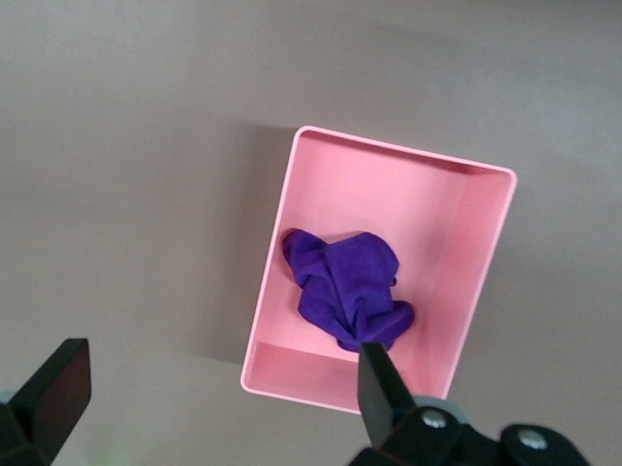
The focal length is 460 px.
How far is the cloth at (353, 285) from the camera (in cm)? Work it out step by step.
Physical size ≈ 12.5 cm
Opposite edges: (299, 300), (394, 275)
Apparent size = √((394 - 299)² + (300 - 275)²) = 98 px
Depth = focal length × physical size / apparent size = 460 × 12.5 / 98 = 58.7 cm
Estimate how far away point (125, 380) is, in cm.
65.6
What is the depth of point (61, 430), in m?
0.128
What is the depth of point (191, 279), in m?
0.622
